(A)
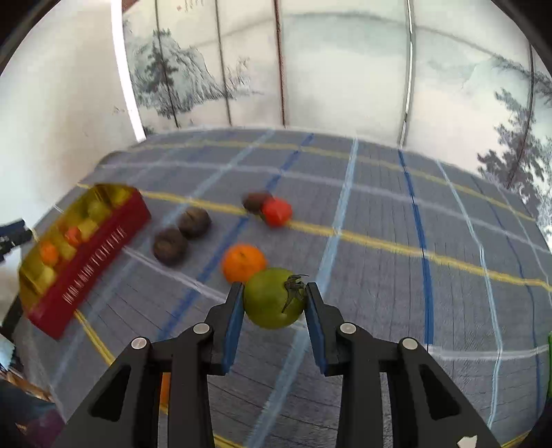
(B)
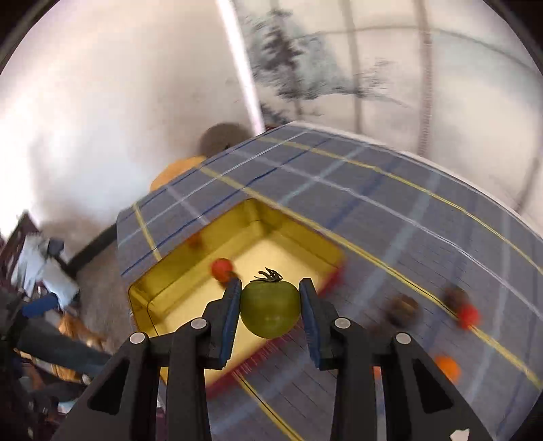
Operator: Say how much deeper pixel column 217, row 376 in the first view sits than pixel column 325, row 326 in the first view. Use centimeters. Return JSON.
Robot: {"answer_cm": 4.6}
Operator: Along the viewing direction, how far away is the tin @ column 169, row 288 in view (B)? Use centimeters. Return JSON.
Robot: {"answer_cm": 27.9}
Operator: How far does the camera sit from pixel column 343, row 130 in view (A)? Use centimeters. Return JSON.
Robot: {"answer_cm": 74.4}
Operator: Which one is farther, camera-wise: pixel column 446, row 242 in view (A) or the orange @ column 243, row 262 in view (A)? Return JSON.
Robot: {"answer": "pixel column 446, row 242 in view (A)"}
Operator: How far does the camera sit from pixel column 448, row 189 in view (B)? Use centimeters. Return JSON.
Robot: {"answer_cm": 30.9}
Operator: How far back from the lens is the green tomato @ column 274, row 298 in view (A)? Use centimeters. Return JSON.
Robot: {"answer_cm": 10.2}
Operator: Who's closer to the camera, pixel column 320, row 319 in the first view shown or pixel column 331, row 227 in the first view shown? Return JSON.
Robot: {"answer": "pixel column 320, row 319 in the first view shown"}
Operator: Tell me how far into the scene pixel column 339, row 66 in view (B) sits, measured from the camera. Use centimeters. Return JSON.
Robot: {"answer_cm": 83.9}
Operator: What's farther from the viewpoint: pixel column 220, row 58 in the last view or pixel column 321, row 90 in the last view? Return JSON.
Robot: {"answer": "pixel column 220, row 58 in the last view"}
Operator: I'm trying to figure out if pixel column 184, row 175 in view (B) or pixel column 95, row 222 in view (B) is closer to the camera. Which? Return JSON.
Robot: {"answer": "pixel column 184, row 175 in view (B)"}
